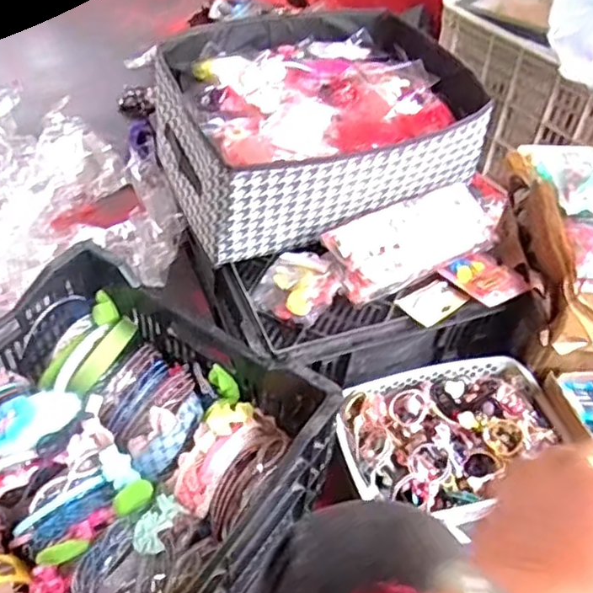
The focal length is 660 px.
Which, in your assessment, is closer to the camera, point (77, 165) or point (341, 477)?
point (341, 477)

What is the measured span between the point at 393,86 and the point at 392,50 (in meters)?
0.146

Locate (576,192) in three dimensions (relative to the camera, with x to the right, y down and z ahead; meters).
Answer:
(0.367, -0.136, 0.864)

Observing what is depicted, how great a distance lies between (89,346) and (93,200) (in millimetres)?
533

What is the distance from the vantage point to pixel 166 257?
3.680 ft

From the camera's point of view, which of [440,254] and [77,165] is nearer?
[440,254]

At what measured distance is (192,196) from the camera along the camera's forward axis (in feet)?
2.993

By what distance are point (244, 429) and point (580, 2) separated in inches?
33.19

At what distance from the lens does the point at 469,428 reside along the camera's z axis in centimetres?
85.0

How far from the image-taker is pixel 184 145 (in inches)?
35.05

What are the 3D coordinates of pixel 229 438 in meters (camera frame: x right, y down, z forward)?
(-0.076, 0.162, 0.746)

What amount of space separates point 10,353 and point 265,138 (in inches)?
16.54

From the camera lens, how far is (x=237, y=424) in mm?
765

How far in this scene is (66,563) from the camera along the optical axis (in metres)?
0.666

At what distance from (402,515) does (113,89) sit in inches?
57.24

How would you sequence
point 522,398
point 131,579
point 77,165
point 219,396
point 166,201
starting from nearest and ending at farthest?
1. point 131,579
2. point 219,396
3. point 522,398
4. point 166,201
5. point 77,165

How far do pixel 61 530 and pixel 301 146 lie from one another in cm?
52.6

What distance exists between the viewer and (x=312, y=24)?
1085 millimetres

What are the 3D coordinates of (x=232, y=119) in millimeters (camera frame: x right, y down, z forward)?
(-89, -244, 901)

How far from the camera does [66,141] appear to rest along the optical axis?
131.3 centimetres

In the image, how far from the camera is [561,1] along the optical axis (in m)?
1.074

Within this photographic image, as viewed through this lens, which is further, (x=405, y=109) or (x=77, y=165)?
(x=77, y=165)

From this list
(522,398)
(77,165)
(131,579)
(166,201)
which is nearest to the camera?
(131,579)
